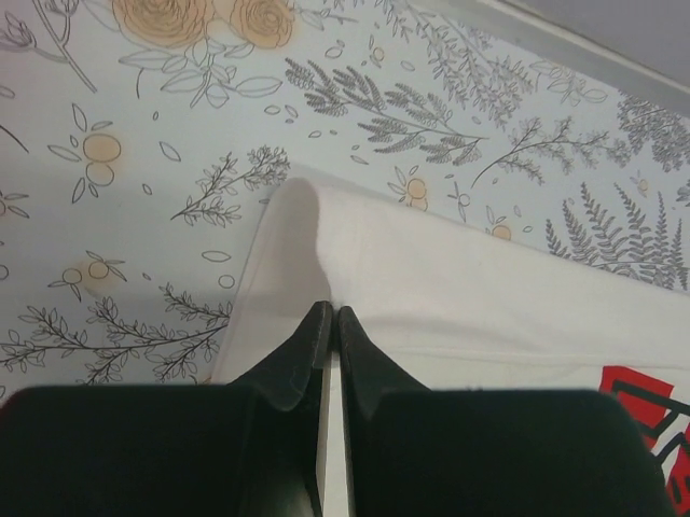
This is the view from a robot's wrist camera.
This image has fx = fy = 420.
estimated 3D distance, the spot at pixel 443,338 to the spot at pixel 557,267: 8.7 centimeters
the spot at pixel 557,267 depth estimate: 24.1 centimeters
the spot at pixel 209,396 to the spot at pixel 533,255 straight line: 23.5 centimeters
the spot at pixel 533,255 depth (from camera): 23.4 centimeters
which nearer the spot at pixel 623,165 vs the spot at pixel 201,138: The spot at pixel 201,138
